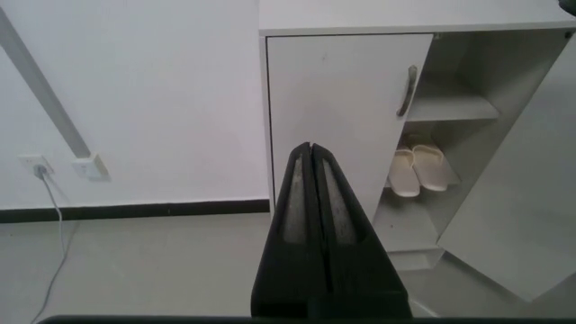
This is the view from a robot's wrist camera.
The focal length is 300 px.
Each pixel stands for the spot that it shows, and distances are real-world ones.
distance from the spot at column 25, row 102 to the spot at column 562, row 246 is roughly 150.4 cm
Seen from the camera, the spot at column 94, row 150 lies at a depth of 100.3 cm.
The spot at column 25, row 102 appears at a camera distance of 87.1 cm.
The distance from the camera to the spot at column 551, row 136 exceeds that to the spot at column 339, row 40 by 13.6 cm.
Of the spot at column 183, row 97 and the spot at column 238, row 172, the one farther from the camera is the spot at column 238, row 172.
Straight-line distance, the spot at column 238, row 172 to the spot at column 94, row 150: 49.4 cm.
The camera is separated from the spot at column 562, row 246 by 70.9 cm.
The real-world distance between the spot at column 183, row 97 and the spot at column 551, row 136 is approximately 92.2 cm.
